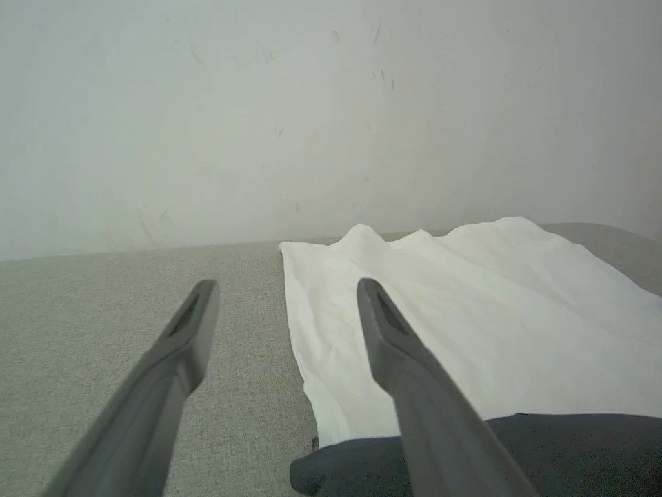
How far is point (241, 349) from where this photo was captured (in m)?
0.257

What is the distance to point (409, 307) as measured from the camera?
301 millimetres

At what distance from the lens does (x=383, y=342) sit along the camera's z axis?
0.269 feet

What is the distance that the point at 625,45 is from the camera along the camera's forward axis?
0.622 meters

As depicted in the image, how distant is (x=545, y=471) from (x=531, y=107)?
63.7 cm

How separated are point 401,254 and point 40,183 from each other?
0.546m

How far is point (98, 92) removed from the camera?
443 millimetres

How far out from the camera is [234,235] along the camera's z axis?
0.603 meters

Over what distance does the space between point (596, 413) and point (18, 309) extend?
0.463 meters

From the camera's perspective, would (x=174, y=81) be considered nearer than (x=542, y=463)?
No

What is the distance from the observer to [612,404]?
9.37 inches

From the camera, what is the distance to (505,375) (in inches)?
9.91

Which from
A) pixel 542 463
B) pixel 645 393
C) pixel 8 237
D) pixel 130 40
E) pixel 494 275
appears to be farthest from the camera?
pixel 8 237

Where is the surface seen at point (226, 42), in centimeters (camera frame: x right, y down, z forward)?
(-14.7, -29.1, 45.7)

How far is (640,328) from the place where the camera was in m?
0.298

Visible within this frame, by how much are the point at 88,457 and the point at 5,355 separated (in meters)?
0.292

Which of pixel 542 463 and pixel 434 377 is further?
pixel 542 463

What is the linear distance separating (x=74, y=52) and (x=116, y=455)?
56.2 centimetres

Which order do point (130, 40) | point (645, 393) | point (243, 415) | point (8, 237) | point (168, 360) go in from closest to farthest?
point (168, 360) → point (243, 415) → point (645, 393) → point (130, 40) → point (8, 237)

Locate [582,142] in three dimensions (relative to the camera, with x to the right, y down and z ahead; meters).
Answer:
(0.500, -0.211, 0.702)

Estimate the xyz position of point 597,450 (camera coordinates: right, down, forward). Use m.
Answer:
(0.144, 0.109, 0.191)

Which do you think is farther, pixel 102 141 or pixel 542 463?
pixel 102 141

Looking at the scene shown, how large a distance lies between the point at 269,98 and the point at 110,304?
36.8 cm
